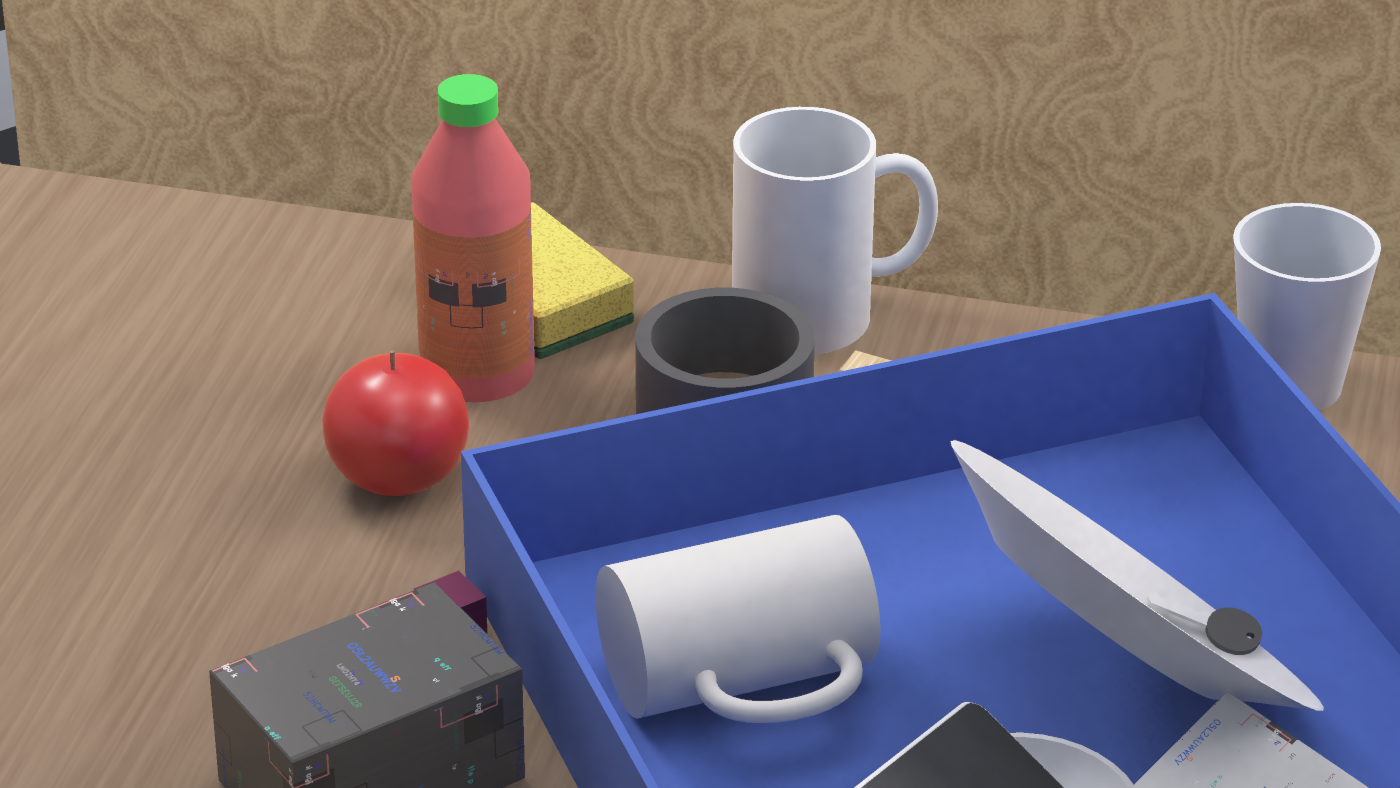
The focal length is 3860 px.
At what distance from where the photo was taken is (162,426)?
6.503 feet

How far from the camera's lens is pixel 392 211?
8.138ft

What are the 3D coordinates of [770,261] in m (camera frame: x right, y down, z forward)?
(0.037, -0.069, 2.010)

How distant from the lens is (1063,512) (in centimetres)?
183.5

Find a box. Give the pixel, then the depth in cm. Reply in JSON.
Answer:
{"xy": [374, 704], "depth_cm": 169.6}

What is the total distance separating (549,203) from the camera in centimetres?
244.7

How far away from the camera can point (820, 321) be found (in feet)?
6.653

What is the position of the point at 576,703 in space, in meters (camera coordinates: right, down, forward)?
(-0.055, 0.138, 1.722)

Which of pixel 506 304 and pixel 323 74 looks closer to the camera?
pixel 506 304

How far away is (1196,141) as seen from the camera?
2308 millimetres

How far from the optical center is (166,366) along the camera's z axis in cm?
202.7

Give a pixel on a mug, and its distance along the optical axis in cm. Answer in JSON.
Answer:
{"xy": [817, 216], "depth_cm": 199.0}

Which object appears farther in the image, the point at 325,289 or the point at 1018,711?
the point at 325,289

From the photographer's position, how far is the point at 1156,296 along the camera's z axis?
2.376m

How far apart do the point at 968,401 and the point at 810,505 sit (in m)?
0.095

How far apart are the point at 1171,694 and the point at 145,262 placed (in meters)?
0.643

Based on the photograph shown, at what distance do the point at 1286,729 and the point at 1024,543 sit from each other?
182mm

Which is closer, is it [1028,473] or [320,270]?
[1028,473]

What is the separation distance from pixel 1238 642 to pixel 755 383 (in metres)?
0.286
